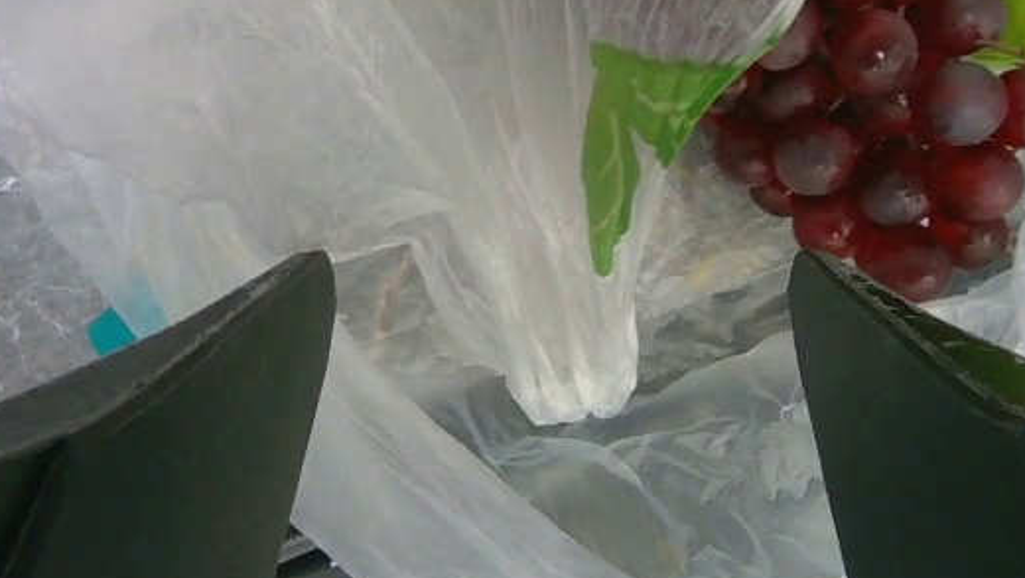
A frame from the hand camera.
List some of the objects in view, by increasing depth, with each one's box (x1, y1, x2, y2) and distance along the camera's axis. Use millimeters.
- red round object: [909, 61, 1007, 146]; 199 mm
- red round object: [828, 8, 919, 95]; 201 mm
- red round object: [928, 142, 1025, 221]; 208 mm
- red round object: [838, 93, 913, 136]; 214 mm
- red round object: [751, 59, 840, 122]; 217 mm
- red round object: [771, 118, 861, 197]; 218 mm
- red round object: [928, 215, 1013, 270]; 218 mm
- red round object: [854, 225, 954, 302]; 223 mm
- red round object: [790, 193, 863, 258]; 232 mm
- red round object: [714, 116, 773, 187]; 236 mm
- red round object: [749, 180, 792, 217]; 245 mm

